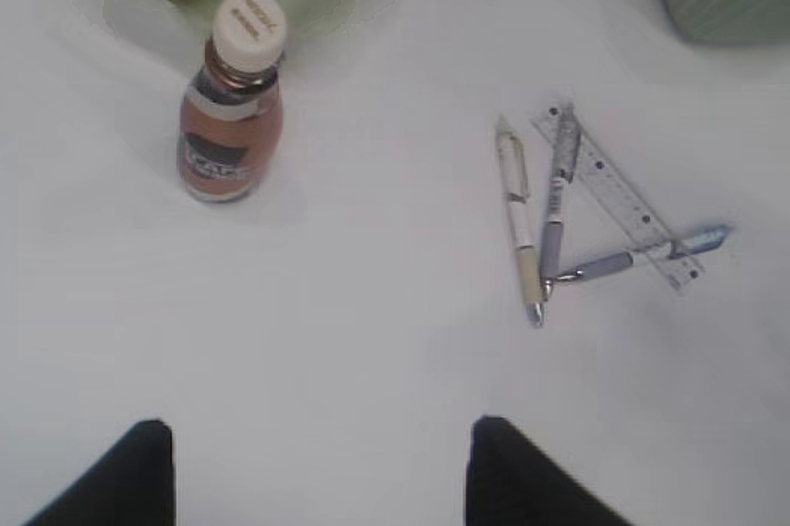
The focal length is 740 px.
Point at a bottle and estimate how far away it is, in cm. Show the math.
Location: (232, 113)
Edges: (185, 92), (280, 100)
Apparent size = sqrt((280 - 185)^2 + (100 - 92)^2) = 95 px
Actual size: about 4.9 cm
Depth = focal length * actual size / apparent size = 740 * 4.9 / 95 = 38.2 cm
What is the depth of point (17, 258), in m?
0.442
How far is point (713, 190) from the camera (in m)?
0.546
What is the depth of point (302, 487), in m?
0.443
